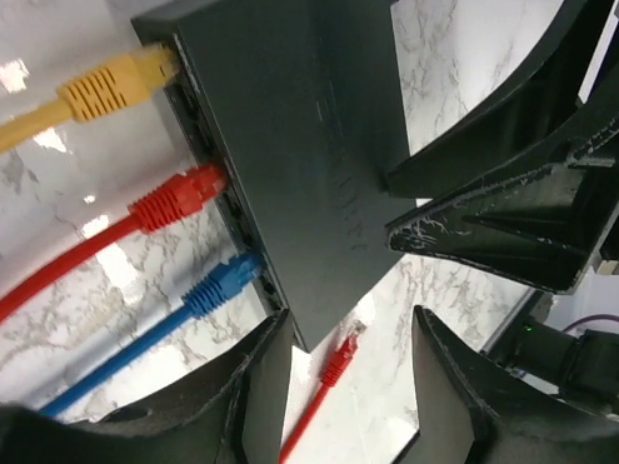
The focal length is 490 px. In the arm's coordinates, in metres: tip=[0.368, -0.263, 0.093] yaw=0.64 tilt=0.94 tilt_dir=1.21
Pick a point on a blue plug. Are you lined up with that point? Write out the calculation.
Blue plug: pixel (223, 283)
Spot straight below the gripper: (194, 247)
Offset right in the image ≈ 0.001 m
Offset up in the image ≈ -0.012 m
Image right, in the arm's axes = (cos(yaw), sin(yaw)) = (cos(0.64), sin(0.64)) = (0.802, 0.597)
Image up, in the arm's axes = (-sin(yaw), cos(yaw)) = (-0.597, 0.802)
Move = offset right × image right + offset up × image up = 0.001 × (0.802, 0.597) + (-0.012) × (-0.597, 0.802) = (0.008, -0.009) m
Target = tip + move = (0.368, -0.263) + (0.008, -0.009) = (0.376, -0.272) m
Distance to move = √(0.008² + (-0.009)²) = 0.012 m
Lined up (within 0.02 m)? 0.012 < 0.02, so yes
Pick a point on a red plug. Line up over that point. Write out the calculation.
Red plug: pixel (179, 199)
Spot straight below the gripper: (194, 247)
Offset right in the image ≈ -0.013 m
Offset up in the image ≈ 0.027 m
Image right, in the arm's axes = (cos(yaw), sin(yaw)) = (cos(0.64), sin(0.64)) = (0.802, 0.597)
Image up, in the arm's axes = (-sin(yaw), cos(yaw)) = (-0.597, 0.802)
Move = offset right × image right + offset up × image up = -0.013 × (0.802, 0.597) + 0.027 × (-0.597, 0.802) = (-0.027, 0.014) m
Target = tip + move = (0.368, -0.263) + (-0.027, 0.014) = (0.341, -0.249) m
Distance to move = √((-0.027)² + 0.014²) = 0.030 m
Lined up before the move (within 0.02 m)? 0.030 ≥ 0.02, so no
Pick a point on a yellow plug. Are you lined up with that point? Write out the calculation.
Yellow plug: pixel (110, 86)
Spot straight below the gripper: (194, 247)
Offset right in the image ≈ -0.030 m
Offset up in the image ≈ 0.066 m
Image right, in the arm's axes = (cos(yaw), sin(yaw)) = (cos(0.64), sin(0.64)) = (0.802, 0.597)
Image up, in the arm's axes = (-sin(yaw), cos(yaw)) = (-0.597, 0.802)
Move = offset right × image right + offset up × image up = -0.030 × (0.802, 0.597) + 0.066 × (-0.597, 0.802) = (-0.063, 0.035) m
Target = tip + move = (0.368, -0.263) + (-0.063, 0.035) = (0.305, -0.228) m
Distance to move = √((-0.063)² + 0.035²) = 0.072 m
Lined up (within 0.02 m)? 0.072 ≥ 0.02, so no
